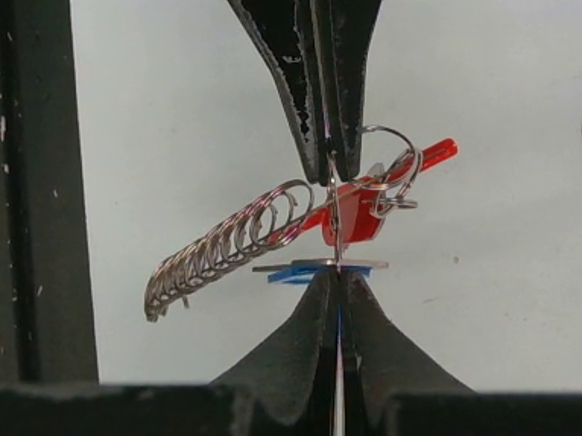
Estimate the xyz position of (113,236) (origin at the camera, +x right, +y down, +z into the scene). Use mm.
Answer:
(-111, 11, 383)

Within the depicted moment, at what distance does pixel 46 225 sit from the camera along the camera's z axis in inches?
14.85

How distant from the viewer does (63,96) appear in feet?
1.263

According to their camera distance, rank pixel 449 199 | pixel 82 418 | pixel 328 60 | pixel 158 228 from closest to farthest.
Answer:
pixel 82 418, pixel 328 60, pixel 158 228, pixel 449 199

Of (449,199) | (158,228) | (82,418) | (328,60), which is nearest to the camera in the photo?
(82,418)

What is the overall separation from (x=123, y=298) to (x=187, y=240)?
0.173ft

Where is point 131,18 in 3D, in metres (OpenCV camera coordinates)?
(-0.104, -0.130, 0.395)

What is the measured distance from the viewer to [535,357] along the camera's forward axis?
0.431m

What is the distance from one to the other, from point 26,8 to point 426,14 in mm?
273

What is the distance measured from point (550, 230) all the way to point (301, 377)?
0.412 m

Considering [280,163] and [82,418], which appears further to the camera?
[280,163]

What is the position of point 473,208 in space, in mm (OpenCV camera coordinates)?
(135, -7, 431)

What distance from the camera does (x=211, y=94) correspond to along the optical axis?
40.1cm

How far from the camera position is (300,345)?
0.094 meters

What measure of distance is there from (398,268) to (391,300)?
0.023 m

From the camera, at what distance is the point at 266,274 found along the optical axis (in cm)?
39.6

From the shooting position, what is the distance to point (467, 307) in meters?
0.423

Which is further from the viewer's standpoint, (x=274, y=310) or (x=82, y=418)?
(x=274, y=310)

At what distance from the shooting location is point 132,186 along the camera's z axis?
38.7cm

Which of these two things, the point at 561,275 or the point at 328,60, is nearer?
the point at 328,60

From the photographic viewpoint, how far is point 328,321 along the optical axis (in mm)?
106

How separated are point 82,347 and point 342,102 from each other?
0.301 m

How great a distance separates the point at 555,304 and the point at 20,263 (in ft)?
1.220
